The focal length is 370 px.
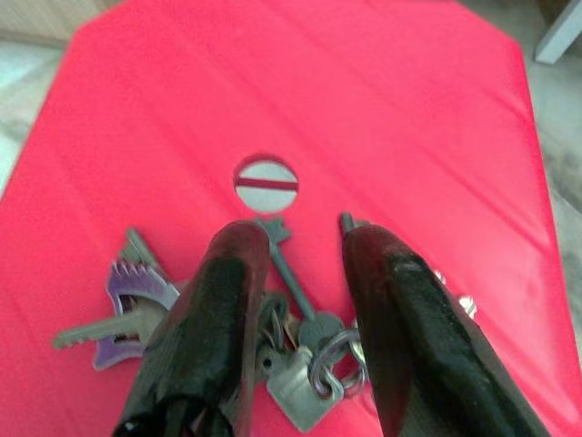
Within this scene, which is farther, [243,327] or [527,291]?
[527,291]

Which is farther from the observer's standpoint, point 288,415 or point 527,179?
point 527,179

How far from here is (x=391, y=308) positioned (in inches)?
2.54

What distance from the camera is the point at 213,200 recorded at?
0.564 ft

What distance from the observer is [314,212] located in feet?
0.548

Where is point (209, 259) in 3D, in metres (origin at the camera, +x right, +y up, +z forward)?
(-0.016, -0.010, 0.074)

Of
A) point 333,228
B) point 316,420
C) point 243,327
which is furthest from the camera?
point 333,228

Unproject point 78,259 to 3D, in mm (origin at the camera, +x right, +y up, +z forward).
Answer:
(-94, -23, 163)

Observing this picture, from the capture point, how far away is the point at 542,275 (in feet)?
0.498

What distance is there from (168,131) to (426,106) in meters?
0.134

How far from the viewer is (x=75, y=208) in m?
0.174

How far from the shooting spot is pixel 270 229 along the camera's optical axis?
0.163 meters

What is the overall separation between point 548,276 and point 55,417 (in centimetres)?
20.5

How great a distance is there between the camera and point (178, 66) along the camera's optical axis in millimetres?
209

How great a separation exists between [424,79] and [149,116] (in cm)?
14.8

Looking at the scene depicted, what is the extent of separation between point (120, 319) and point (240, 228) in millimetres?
77

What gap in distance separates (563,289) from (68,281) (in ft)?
0.694

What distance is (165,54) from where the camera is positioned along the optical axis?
0.701 feet

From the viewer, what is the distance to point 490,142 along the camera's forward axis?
0.583 ft

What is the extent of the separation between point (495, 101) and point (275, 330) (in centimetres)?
15.8

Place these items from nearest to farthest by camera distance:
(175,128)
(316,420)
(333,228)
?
1. (316,420)
2. (333,228)
3. (175,128)

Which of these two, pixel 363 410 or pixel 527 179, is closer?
pixel 363 410

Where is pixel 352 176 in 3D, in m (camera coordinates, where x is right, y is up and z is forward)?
(0.030, 0.016, 0.174)
